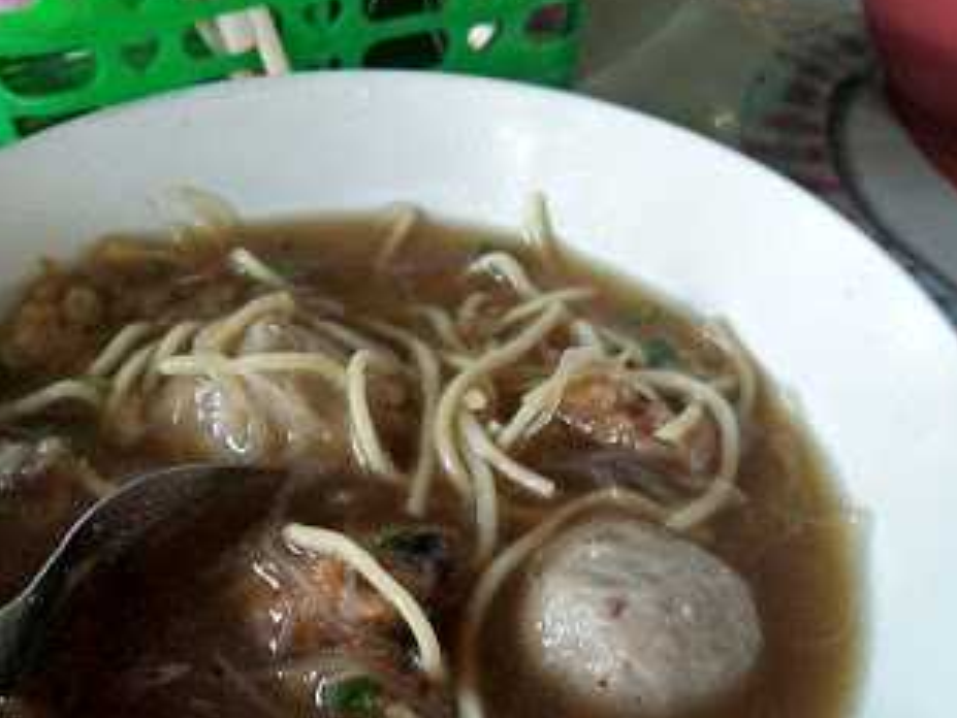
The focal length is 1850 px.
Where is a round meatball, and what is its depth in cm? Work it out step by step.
Position in the image: (639, 623)
Edge pixels: (528, 583), (754, 666)
Span in the image = √((754 − 528)² + (666 − 583)²) = 241 px
Actual span ≈ 4.1 cm
Distance = focal length × actual span ÷ span in the image = 1850 × 4.1 ÷ 241 = 31.5 cm
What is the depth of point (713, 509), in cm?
35.0
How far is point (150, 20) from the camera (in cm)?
38.5
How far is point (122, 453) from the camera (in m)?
0.355
